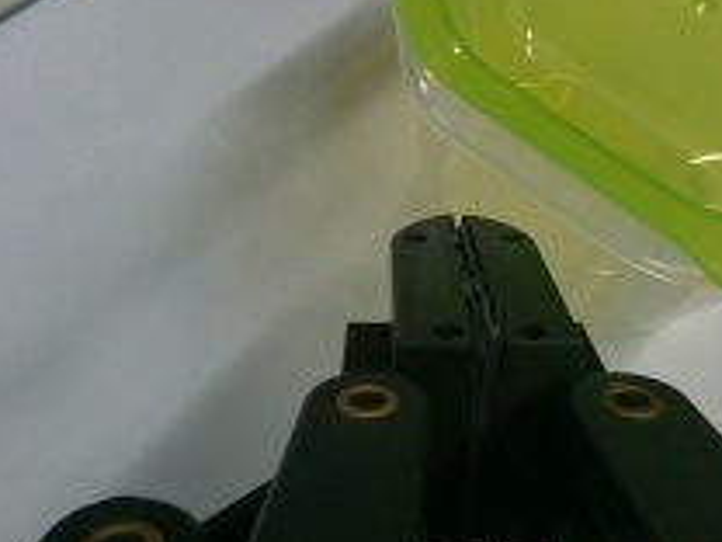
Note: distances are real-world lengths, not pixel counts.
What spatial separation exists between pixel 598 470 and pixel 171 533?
3.7 cm

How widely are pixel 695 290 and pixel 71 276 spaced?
0.133 m

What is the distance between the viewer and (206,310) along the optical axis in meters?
0.153

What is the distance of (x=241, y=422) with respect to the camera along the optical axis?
144mm

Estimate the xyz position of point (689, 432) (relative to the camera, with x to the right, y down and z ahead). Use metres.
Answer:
(0.030, 0.015, 0.068)

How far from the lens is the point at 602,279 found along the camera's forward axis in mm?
153

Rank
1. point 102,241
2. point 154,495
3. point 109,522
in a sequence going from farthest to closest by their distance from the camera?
point 102,241, point 154,495, point 109,522

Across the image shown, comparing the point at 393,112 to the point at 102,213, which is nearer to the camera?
the point at 102,213

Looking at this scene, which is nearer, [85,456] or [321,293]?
[85,456]

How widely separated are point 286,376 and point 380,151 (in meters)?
0.060

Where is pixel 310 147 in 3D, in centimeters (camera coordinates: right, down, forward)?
(-1.2, -2.9, 17.6)

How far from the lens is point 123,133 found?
17.1 cm

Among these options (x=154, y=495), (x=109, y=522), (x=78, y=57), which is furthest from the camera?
(x=78, y=57)

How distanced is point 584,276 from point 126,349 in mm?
92

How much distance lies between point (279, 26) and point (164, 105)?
0.126 feet

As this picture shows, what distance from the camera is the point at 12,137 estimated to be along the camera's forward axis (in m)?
0.167

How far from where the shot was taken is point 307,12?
0.644ft

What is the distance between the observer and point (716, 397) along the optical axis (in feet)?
0.519

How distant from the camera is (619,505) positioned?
0.062 m

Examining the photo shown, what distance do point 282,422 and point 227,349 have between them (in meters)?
0.018

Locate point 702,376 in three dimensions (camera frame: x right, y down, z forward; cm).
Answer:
(7.4, 2.3, 16.0)

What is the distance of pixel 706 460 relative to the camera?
64 millimetres
